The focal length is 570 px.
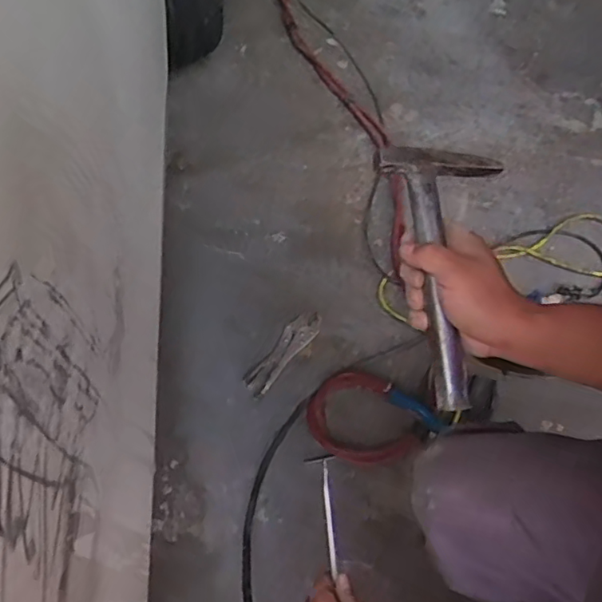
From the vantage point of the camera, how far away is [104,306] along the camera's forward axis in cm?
51.0

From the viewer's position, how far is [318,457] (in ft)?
3.204

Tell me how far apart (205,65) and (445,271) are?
3.853 ft

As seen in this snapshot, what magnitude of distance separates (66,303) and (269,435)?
27.49 inches

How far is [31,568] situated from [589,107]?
161.0cm

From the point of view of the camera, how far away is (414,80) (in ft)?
5.070

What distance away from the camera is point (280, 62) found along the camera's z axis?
150.2cm

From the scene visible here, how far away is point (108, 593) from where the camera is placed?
1.681 ft

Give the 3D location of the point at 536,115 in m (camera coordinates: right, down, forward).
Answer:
(0.601, -0.475, 1.457)

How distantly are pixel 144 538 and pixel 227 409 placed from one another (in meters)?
0.440

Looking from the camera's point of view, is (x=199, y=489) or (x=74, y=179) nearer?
(x=74, y=179)

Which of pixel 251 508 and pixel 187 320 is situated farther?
pixel 187 320

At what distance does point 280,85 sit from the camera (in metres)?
1.469

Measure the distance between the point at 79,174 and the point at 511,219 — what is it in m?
1.046

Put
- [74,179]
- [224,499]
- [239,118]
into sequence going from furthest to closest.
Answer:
[239,118]
[224,499]
[74,179]

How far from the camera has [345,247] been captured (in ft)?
4.090

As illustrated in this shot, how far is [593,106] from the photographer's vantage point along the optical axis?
1.486 m

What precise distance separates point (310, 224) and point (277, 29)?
616 millimetres

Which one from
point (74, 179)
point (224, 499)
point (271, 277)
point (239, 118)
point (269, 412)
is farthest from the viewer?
point (239, 118)

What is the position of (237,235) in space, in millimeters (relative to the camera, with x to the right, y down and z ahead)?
(-137, -141, 1231)

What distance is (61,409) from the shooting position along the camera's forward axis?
0.389m

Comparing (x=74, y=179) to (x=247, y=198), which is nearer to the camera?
(x=74, y=179)

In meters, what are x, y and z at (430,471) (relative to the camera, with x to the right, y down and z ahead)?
(0.127, 0.167, 0.559)
